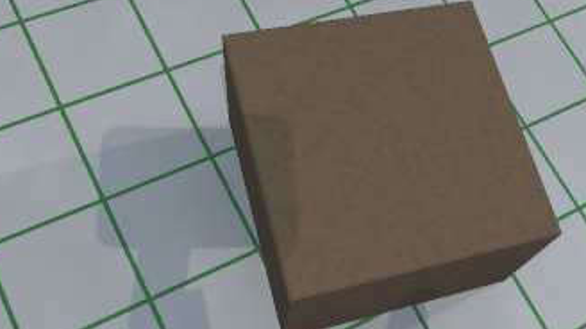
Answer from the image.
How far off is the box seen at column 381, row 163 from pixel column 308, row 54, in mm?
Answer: 41
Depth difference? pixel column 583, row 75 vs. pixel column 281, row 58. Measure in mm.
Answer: 69
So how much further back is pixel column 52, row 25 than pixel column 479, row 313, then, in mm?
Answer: 39
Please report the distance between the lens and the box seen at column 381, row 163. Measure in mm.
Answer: 198
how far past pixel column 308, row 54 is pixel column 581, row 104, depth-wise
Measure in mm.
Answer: 62
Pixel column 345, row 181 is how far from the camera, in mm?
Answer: 196
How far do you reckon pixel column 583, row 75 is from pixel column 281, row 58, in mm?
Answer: 142
